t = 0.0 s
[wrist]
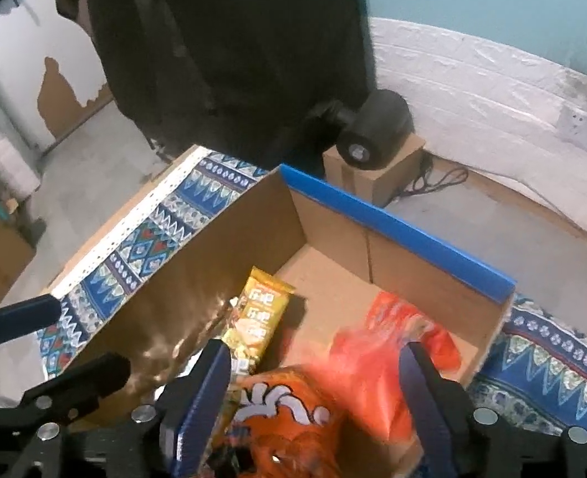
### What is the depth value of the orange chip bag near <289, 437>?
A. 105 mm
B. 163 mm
B

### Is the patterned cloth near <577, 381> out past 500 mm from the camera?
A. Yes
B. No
B

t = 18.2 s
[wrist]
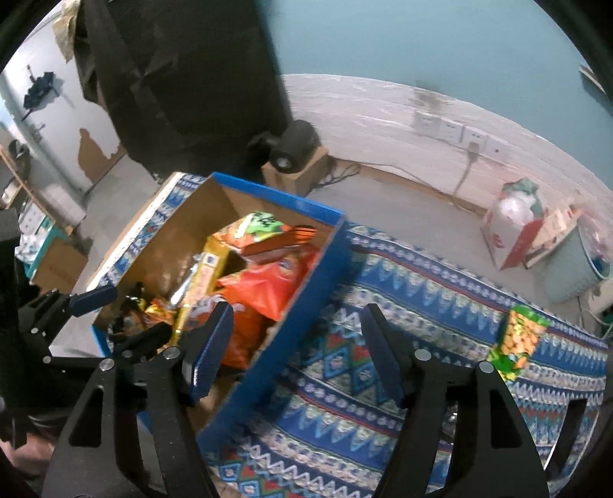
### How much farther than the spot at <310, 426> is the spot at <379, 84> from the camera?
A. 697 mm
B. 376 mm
B

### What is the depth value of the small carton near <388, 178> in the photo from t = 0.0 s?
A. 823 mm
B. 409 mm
A

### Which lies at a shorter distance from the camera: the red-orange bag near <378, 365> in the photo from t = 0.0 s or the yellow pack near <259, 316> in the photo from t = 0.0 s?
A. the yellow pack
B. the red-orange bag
B

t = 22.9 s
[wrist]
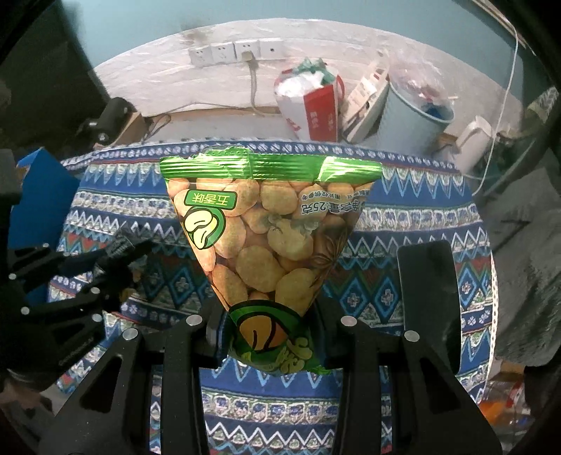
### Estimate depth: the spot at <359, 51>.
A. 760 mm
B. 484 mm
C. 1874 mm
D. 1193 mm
B

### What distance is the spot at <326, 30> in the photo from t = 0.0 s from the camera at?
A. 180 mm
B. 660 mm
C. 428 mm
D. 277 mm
B

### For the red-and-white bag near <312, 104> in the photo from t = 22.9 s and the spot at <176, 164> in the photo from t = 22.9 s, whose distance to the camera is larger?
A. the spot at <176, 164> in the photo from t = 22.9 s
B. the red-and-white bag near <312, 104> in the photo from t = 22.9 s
B

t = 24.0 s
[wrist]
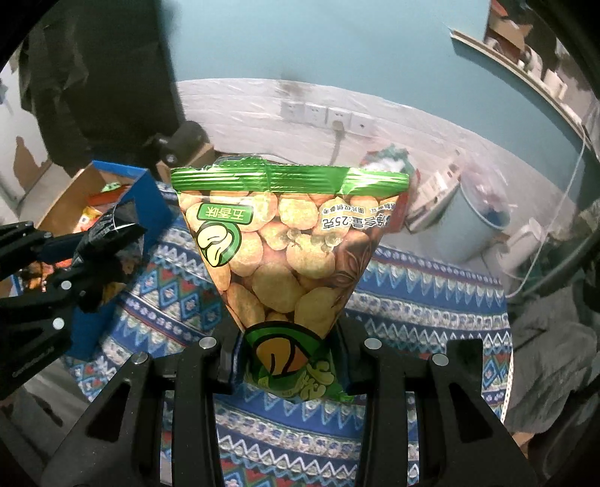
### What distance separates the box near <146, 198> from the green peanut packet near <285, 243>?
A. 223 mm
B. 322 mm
B

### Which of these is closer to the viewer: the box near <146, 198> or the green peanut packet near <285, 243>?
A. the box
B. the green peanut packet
B

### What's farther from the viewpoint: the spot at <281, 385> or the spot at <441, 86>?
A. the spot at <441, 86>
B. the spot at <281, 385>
A

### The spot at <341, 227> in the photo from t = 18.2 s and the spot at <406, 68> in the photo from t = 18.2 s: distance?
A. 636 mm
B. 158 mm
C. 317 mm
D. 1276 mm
A

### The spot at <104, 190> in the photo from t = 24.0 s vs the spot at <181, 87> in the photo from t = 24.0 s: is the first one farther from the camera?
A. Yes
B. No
B

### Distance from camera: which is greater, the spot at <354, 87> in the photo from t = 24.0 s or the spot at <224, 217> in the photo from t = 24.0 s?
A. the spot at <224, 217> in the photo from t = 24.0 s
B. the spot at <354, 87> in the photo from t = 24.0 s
B

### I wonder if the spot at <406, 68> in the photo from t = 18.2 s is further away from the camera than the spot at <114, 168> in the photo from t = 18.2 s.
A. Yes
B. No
B

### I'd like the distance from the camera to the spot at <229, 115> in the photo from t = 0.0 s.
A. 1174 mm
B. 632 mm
B

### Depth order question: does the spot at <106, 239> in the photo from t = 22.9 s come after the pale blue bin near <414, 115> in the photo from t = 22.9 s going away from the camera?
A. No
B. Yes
A

